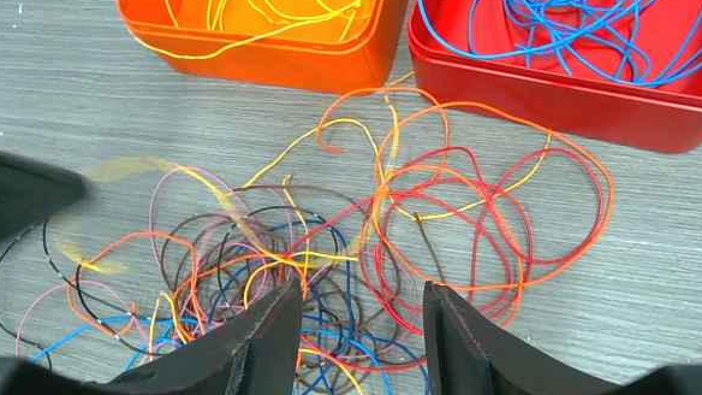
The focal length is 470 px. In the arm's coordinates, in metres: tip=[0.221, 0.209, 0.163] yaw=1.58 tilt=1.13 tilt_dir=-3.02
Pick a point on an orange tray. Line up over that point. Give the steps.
Orange tray: pixel (310, 58)
Going straight down, the gripper lands at: (421, 327)
Error right in the image ~ -0.059 m
Error up in the image ~ 0.163 m
Image right, in the arm's axes = (cos(yaw), sin(yaw)) = (cos(1.58), sin(1.58)) = (-0.009, 1.000)
Image up, in the arm's axes = (-sin(yaw), cos(yaw)) = (-1.000, -0.009)
Move = error right * image right + error up * image up = -0.059 * (-0.009, 1.000) + 0.163 * (-1.000, -0.009) = (-0.162, -0.060) m
New position = tip + move = (0.221, 0.209) + (-0.162, -0.060) = (0.059, 0.149) m
Length of the move = sqrt((-0.162)**2 + (-0.060)**2) = 0.173 m
Already lined up (within 0.02 m)? 0.173 >= 0.02, so no
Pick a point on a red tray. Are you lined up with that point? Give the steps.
Red tray: pixel (673, 118)
Going straight down, the gripper lands at: (421, 327)
Error right in the image ~ 0.140 m
Error up in the image ~ 0.103 m
Image right, in the arm's axes = (cos(yaw), sin(yaw)) = (cos(1.58), sin(1.58)) = (-0.009, 1.000)
Image up, in the arm's axes = (-sin(yaw), cos(yaw)) = (-1.000, -0.009)
Move = error right * image right + error up * image up = 0.140 * (-0.009, 1.000) + 0.103 * (-1.000, -0.009) = (-0.104, 0.139) m
New position = tip + move = (0.221, 0.209) + (-0.104, 0.139) = (0.117, 0.348) m
Length of the move = sqrt((-0.104)**2 + 0.139**2) = 0.174 m
Lined up (within 0.02 m)? 0.174 >= 0.02, so no
